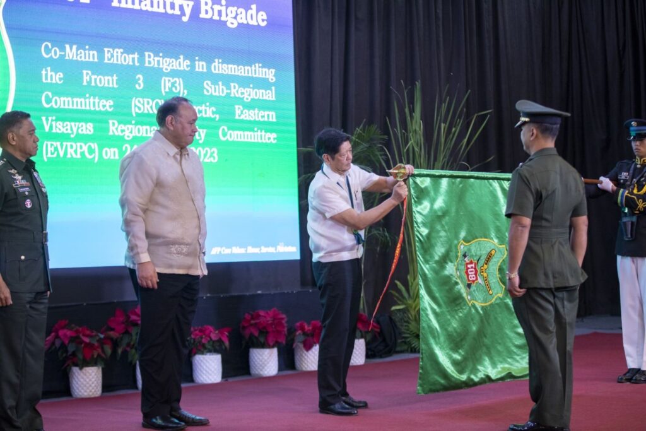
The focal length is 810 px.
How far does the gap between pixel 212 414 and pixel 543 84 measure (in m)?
5.68

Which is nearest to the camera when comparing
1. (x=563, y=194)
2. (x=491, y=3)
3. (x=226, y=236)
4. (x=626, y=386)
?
(x=563, y=194)

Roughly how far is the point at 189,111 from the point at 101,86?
1733mm

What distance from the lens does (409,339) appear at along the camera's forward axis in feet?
20.8

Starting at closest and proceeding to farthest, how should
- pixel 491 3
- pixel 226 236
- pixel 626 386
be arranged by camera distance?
1. pixel 626 386
2. pixel 226 236
3. pixel 491 3

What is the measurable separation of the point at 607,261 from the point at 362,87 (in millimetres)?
3545

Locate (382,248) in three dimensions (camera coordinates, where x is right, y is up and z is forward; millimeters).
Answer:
(498, -274, 6730)

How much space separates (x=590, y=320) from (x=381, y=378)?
377cm

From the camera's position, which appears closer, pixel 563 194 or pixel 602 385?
pixel 563 194

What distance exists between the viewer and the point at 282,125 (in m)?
5.77

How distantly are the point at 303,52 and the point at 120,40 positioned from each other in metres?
1.66

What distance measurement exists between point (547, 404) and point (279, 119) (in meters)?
3.21

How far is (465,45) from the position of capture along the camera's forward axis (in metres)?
7.58

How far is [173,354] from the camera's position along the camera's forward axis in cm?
350

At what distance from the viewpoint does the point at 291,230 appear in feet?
19.0

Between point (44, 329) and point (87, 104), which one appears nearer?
point (44, 329)

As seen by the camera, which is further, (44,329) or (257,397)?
(257,397)

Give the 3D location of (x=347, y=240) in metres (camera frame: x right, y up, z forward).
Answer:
(0.12, -0.11, 3.74)

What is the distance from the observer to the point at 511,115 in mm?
7898

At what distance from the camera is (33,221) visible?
3316 millimetres

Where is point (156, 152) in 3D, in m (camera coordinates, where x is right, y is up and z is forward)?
(-0.72, 0.27, 3.46)

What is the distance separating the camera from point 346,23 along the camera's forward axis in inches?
262

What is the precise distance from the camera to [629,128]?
183 inches
